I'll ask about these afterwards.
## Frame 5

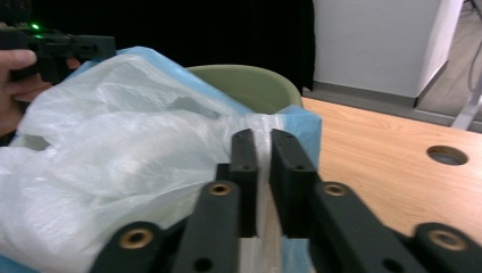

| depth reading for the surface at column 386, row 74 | 161.9 centimeters |
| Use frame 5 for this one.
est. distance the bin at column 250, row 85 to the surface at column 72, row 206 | 18.0 centimeters |
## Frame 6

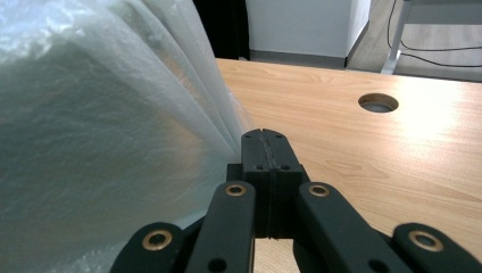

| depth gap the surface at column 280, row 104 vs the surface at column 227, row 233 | 31.7 centimeters |
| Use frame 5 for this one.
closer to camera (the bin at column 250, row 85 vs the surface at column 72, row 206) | The surface at column 72, row 206 |
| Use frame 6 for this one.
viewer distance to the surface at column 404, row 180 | 23.9 centimeters |
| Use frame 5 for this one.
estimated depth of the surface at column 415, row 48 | 145.9 centimeters |
